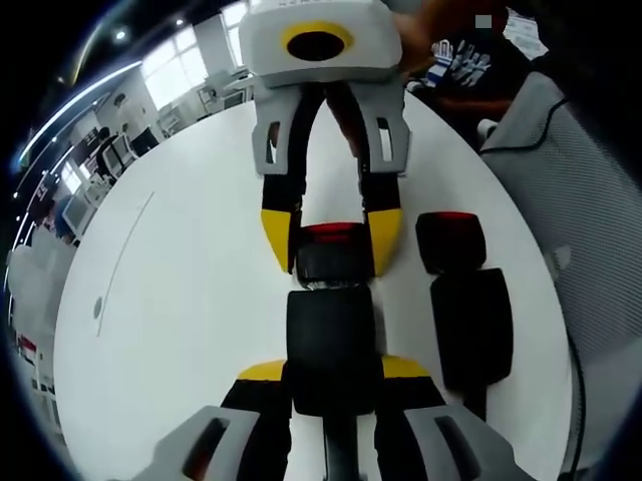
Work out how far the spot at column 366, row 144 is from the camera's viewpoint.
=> ~114 millimeters
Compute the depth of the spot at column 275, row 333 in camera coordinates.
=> ~142 millimeters
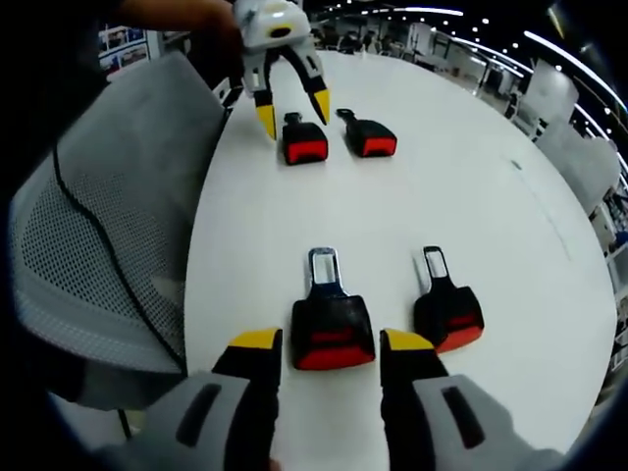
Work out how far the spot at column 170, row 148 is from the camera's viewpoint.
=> ~189 millimeters
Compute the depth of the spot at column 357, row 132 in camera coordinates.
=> ~231 millimeters
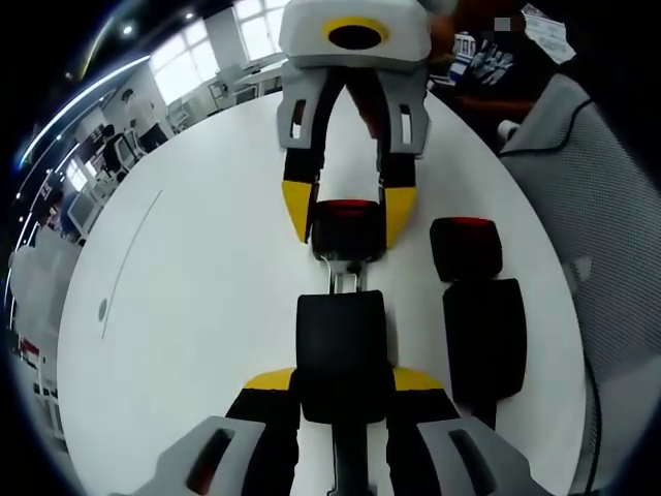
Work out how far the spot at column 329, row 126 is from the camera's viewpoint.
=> ~289 millimeters
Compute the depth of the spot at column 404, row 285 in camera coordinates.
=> ~152 millimeters
